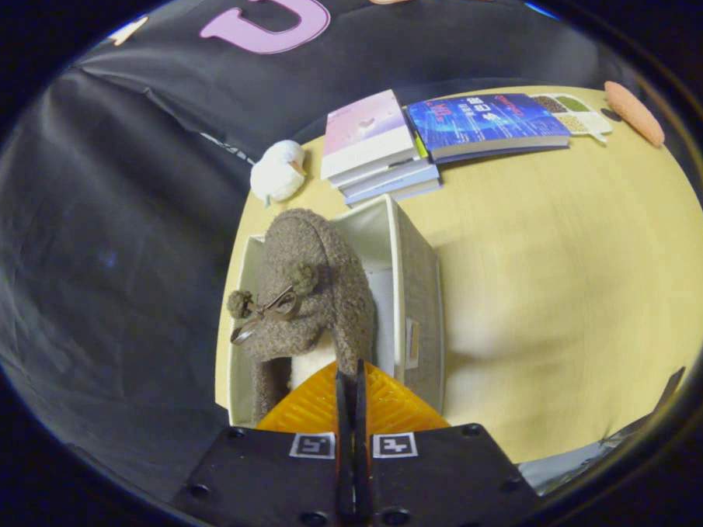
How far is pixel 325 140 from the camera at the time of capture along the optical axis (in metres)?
0.434

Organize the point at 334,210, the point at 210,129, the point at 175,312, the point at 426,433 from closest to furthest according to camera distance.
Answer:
the point at 426,433
the point at 334,210
the point at 175,312
the point at 210,129

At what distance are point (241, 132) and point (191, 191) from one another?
0.289m

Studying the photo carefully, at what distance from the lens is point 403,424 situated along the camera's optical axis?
0.078 metres

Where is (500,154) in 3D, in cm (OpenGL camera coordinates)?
(25.1, 21.5, -34.0)

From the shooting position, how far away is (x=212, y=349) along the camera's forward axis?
67.2 centimetres

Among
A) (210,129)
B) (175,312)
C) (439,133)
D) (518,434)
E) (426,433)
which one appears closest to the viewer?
(426,433)

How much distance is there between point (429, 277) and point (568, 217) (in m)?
0.243

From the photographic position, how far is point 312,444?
0.062 metres

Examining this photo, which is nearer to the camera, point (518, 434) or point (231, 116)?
point (518, 434)

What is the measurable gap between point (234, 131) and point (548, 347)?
102.5cm

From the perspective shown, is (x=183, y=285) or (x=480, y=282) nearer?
(x=480, y=282)

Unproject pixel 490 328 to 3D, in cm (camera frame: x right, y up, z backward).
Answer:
(17.7, -9.4, -28.1)

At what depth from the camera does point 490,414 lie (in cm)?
23.2

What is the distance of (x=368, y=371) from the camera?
0.127 metres

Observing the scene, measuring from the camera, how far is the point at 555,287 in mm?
251

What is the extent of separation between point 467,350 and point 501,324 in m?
0.059

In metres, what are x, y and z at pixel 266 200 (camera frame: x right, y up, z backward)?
(-0.193, 0.164, -0.539)

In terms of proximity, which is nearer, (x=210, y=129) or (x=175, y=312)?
(x=175, y=312)

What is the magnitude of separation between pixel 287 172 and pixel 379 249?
34.5cm

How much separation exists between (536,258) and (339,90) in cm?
69.0

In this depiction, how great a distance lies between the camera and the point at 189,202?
0.651 metres

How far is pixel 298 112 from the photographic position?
0.650m
